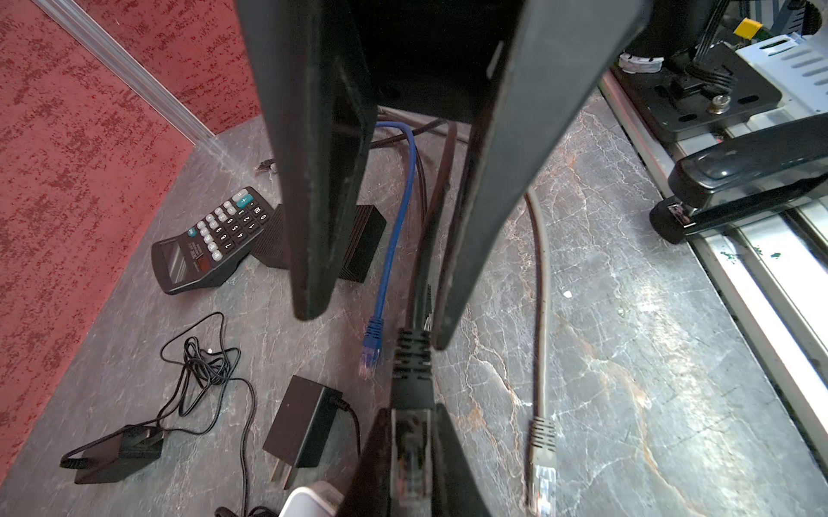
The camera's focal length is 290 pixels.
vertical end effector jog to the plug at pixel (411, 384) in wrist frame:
17 mm up
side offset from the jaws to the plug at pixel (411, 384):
1 mm to the right
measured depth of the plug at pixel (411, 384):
87 mm
